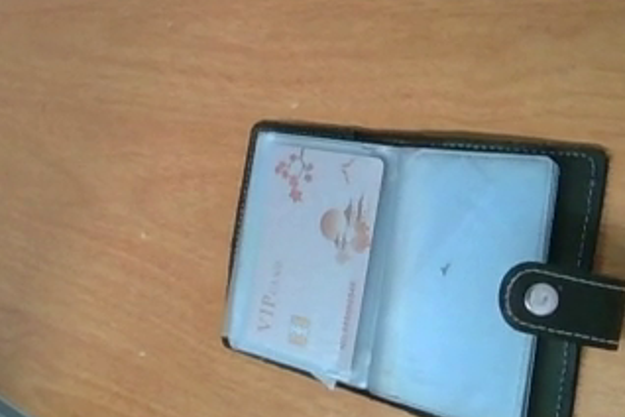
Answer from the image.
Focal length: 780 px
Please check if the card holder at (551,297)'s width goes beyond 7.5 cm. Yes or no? Yes
